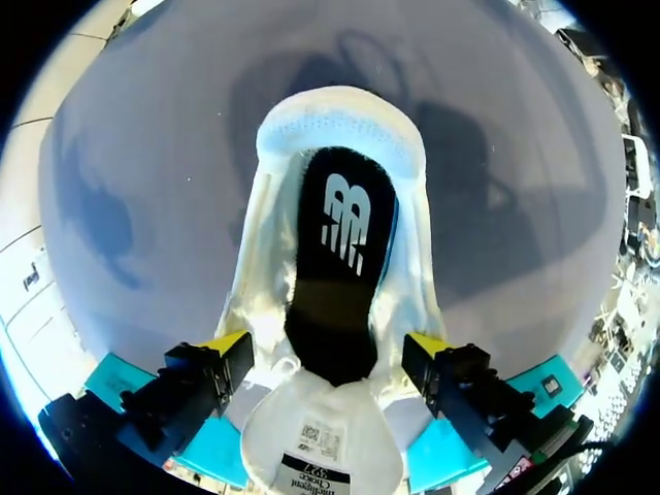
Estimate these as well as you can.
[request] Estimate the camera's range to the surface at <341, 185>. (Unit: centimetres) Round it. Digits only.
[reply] 12
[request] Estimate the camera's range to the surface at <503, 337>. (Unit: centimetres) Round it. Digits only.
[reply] 21
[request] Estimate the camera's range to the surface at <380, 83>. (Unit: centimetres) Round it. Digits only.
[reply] 13
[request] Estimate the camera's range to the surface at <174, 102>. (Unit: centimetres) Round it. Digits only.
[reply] 13
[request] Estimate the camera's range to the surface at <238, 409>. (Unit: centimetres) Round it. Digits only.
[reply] 29
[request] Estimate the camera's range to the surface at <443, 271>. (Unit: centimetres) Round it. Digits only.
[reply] 18
